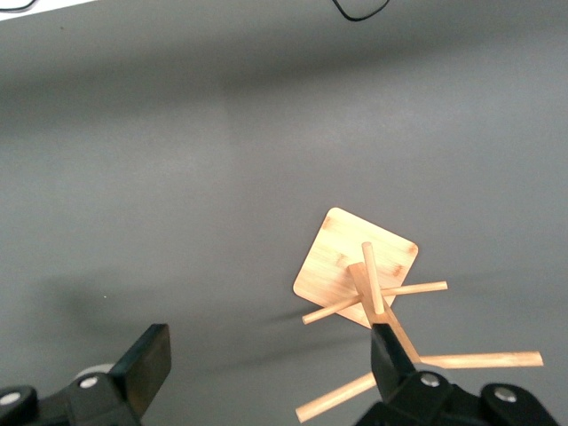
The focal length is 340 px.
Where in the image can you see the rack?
(368, 276)

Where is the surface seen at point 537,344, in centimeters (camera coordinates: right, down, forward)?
(42.0, 21.8, 56.9)

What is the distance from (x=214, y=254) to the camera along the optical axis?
0.592 metres

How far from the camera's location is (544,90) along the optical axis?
1.762ft

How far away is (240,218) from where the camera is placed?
0.585 m

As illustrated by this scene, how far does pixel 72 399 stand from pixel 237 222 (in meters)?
0.490

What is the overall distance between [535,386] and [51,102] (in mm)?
961

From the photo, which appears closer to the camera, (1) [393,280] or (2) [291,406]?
(1) [393,280]

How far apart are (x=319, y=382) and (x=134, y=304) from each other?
1.167 ft

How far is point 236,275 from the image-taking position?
59.3cm

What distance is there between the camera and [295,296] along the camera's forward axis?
1.932ft

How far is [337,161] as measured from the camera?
22.30 inches

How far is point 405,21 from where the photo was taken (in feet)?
1.782

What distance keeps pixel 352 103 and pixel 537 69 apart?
0.292 m

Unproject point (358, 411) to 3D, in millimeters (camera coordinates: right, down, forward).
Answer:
(127, 347, 599)

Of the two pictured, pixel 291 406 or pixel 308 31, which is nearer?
pixel 308 31

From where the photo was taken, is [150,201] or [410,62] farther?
[150,201]

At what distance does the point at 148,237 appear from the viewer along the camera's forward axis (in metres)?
0.598
